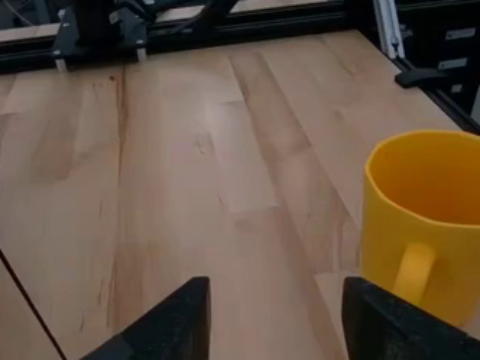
Is the handle at (417, 265) left or right of the robot hand?
Right.

What is the depth gap between the gripper fingertips and the handle at (417, 265), along the approach direction only? No need to be exact. Spell it out.
Ten centimetres.

The distance from the gripper fingertips to the orange mug at (451, 187) is what? No need to be exact. Spell it out.
Twenty-two centimetres.

